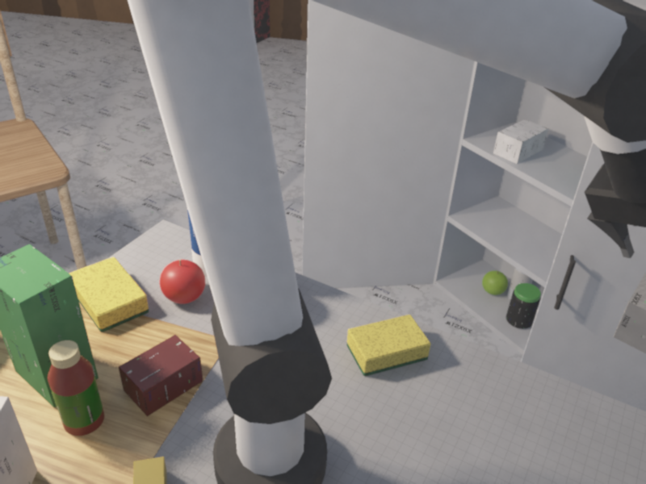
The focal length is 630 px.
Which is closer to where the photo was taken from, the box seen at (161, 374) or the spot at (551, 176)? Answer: The box seen at (161, 374)
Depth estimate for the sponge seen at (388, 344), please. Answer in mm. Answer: 838 millimetres
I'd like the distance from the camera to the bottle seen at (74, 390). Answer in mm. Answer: 696 millimetres
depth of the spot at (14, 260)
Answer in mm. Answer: 726 millimetres
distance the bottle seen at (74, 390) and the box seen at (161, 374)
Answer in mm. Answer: 103 millimetres
